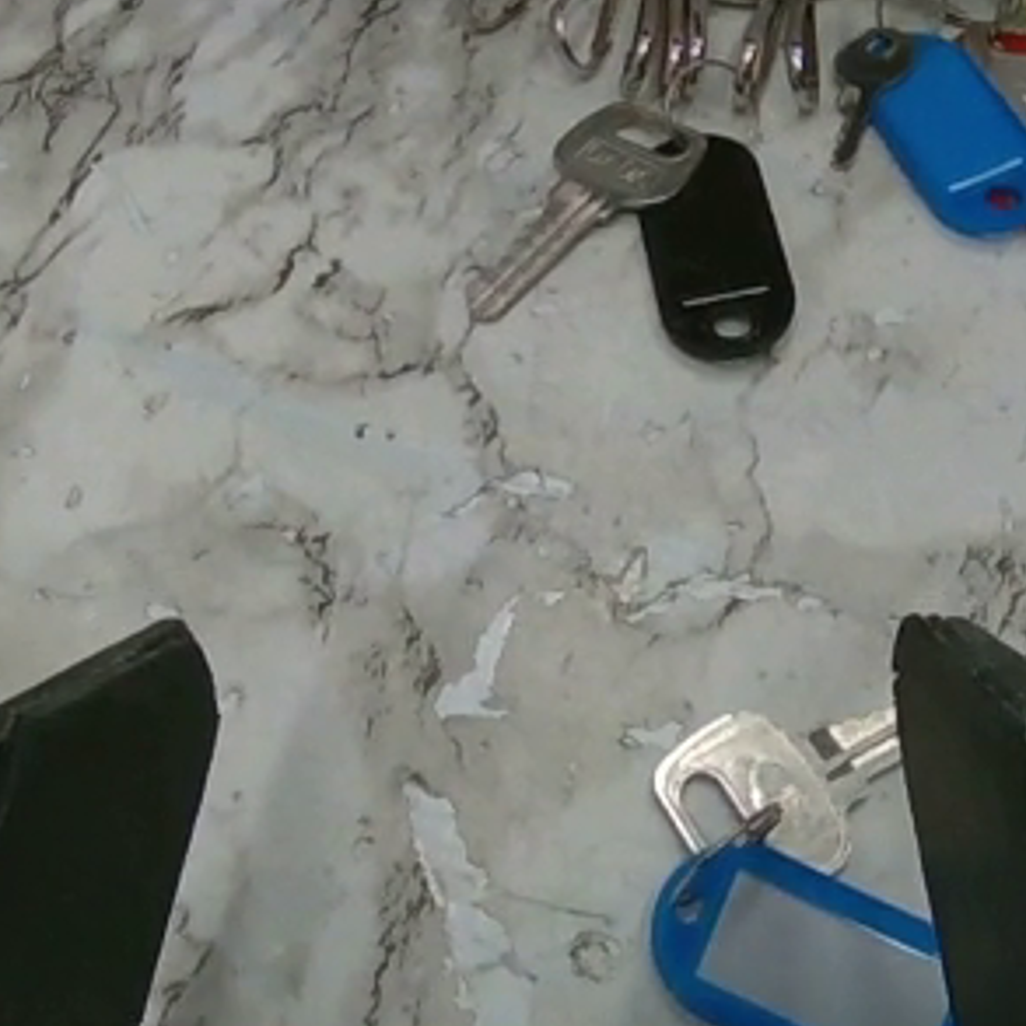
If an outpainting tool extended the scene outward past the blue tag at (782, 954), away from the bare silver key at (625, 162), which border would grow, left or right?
Right.
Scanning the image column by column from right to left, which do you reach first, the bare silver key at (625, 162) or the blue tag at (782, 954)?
The blue tag.
